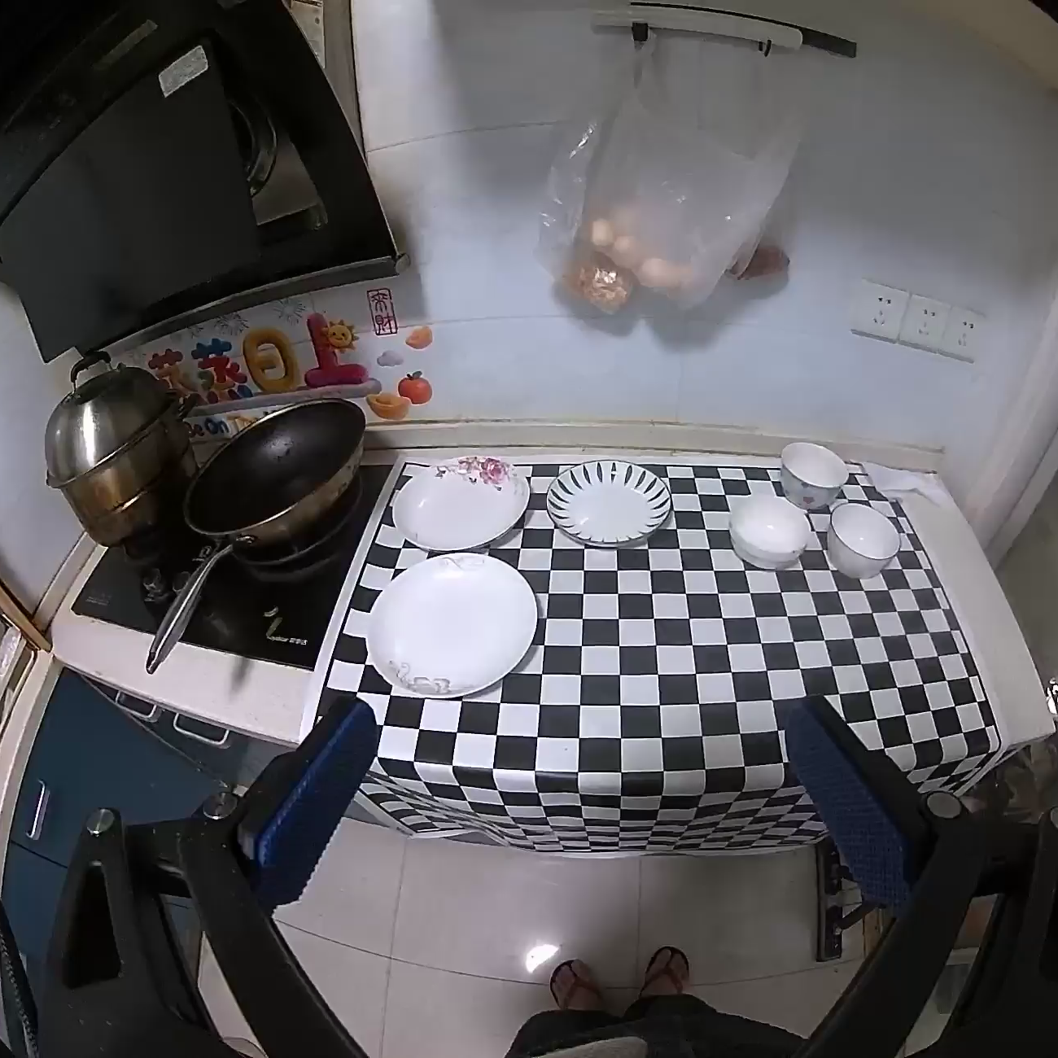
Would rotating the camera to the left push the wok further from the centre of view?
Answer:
no
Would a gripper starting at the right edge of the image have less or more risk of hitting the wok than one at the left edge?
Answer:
less
